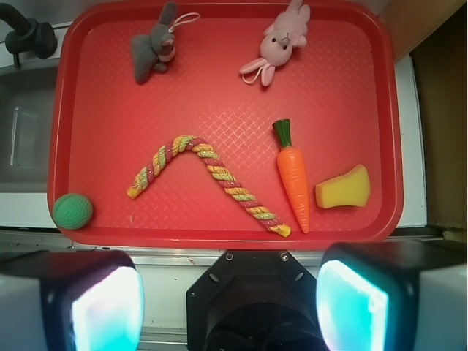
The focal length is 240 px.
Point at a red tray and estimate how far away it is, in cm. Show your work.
Pixel: (335, 91)
Opposite edges: (53, 125), (398, 125)
Apparent size = 398 − 53 = 345 px
Physical size ≈ 42.7 cm
Distance = focal length × physical size ÷ apparent size = 240 × 42.7 ÷ 345 = 29.7 cm
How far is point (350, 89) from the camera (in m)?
0.301
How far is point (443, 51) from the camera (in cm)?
25.1
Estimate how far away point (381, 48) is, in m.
0.290
